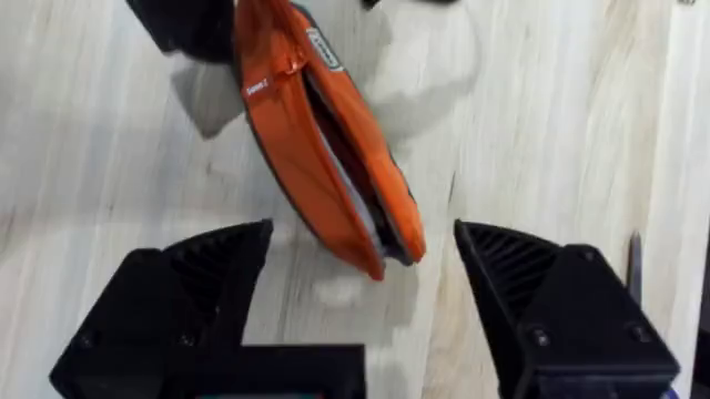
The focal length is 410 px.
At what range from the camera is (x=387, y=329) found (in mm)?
358

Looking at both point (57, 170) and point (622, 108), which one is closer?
point (57, 170)

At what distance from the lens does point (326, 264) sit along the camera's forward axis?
1.136ft

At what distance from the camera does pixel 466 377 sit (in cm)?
37.6

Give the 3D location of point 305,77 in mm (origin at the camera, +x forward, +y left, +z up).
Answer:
(253, 34, 73)

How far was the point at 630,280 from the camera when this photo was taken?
418 millimetres

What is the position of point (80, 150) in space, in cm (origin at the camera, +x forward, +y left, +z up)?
(30.3, 20.9, 3.3)

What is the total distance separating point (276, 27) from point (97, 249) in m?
0.213

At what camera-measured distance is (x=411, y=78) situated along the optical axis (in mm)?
368

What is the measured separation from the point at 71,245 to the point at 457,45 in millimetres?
363

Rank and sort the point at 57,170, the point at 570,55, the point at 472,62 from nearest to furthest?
the point at 57,170 < the point at 472,62 < the point at 570,55

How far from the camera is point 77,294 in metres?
0.301

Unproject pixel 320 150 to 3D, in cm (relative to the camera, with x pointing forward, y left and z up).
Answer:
(25.3, 2.5, 2.7)

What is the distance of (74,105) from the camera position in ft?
0.993

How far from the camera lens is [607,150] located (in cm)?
41.9

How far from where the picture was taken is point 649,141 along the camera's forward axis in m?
0.432

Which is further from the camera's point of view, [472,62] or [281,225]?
[472,62]

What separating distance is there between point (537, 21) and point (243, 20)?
290 millimetres

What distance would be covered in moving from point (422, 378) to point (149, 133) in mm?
311

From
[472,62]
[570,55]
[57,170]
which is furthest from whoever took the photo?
[570,55]

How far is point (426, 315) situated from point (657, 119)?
33.0cm

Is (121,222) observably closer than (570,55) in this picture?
Yes

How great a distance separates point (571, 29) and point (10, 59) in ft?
1.606
